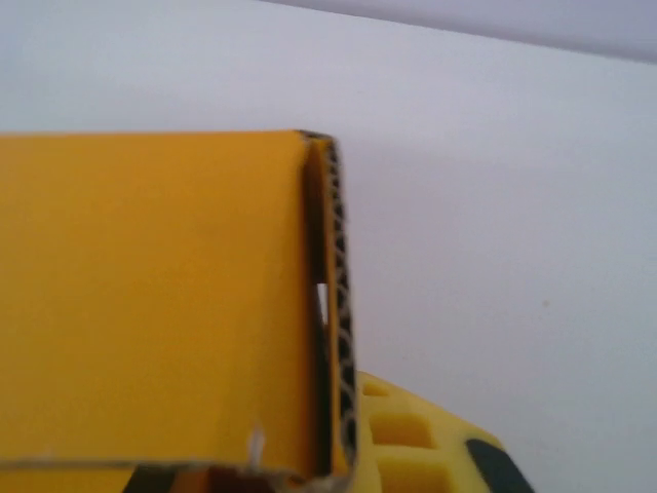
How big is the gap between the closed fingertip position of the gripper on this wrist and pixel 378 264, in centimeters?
18.7

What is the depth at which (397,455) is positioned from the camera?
2.38 inches

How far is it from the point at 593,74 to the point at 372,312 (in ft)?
1.037

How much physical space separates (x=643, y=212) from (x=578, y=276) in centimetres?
8.3

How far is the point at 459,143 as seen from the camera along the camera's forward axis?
1.078 ft

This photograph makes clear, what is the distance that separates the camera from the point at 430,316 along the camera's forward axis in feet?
0.850

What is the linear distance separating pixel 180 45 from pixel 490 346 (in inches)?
14.98

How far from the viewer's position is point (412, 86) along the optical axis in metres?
0.359

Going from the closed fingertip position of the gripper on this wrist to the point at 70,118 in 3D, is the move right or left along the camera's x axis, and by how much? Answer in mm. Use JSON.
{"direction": "left", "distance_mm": 223}

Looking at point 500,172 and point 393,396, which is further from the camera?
point 500,172

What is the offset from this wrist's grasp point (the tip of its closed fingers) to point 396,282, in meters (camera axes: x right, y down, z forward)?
(0.043, -0.011, 0.176)

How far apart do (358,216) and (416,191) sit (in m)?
0.050

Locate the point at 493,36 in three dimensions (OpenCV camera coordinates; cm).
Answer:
(16.5, -21.3, 40.4)

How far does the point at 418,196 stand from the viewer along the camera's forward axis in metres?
0.303

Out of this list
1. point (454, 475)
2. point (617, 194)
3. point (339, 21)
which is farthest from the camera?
point (339, 21)

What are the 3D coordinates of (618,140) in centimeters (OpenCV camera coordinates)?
(24.0, -8.8, 33.1)

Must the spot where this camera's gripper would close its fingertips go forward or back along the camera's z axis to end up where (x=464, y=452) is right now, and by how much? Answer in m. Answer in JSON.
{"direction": "back", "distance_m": 0.034}

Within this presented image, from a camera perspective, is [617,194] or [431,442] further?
[617,194]

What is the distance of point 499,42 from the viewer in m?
0.390

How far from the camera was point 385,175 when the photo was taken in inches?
12.31

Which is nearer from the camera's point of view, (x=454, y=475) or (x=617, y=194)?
(x=454, y=475)

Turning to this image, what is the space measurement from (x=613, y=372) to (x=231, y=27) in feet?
1.416

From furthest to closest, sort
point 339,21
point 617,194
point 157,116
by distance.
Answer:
point 339,21
point 157,116
point 617,194

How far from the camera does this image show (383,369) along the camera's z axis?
9.59 inches

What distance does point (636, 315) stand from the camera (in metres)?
0.260

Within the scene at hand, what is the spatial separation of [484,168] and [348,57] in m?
0.170

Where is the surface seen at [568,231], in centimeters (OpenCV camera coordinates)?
(17.3, -1.0, 29.0)
